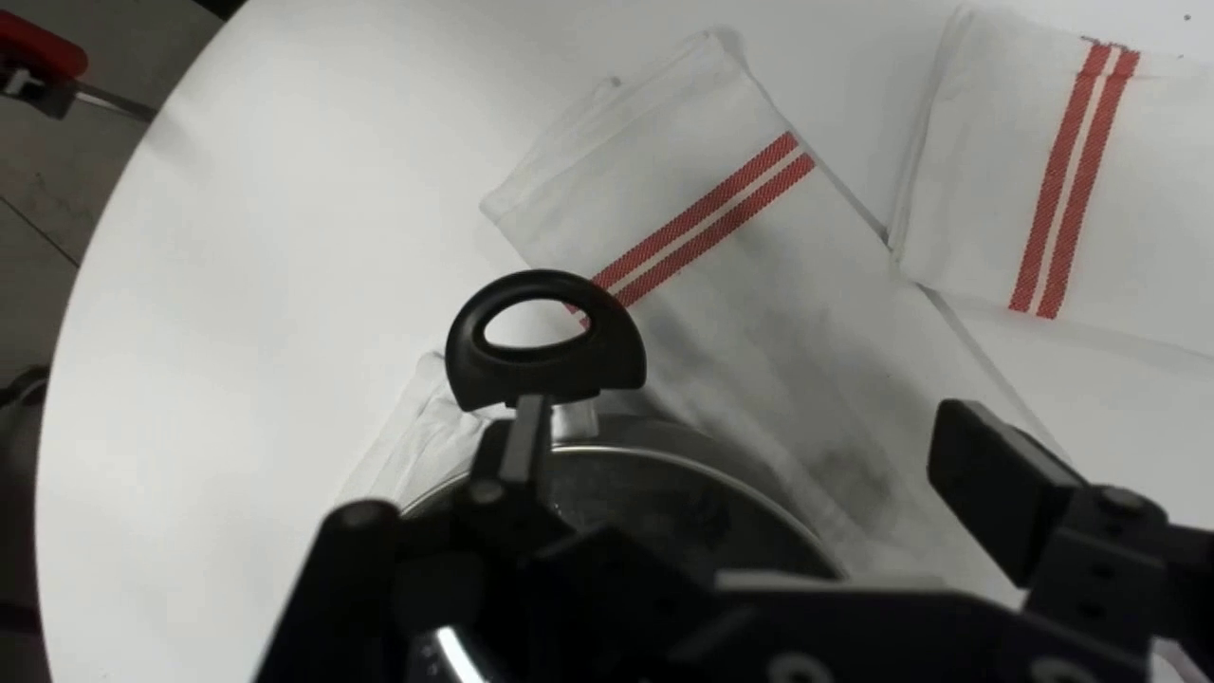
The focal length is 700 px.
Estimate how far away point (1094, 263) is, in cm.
36.6
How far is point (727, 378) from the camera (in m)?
0.38
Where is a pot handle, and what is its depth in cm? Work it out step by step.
Location: (588, 363)
Edge pixels: (446, 344), (636, 328)
Size in pixels = sqrt((636 - 446)**2 + (344 - 328)**2) = 191 px
Actual size ~ 7.7 cm
Depth = focal length * actual size / size in pixels = 700 * 7.7 / 191 = 28.2 cm
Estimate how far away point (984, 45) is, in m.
0.36
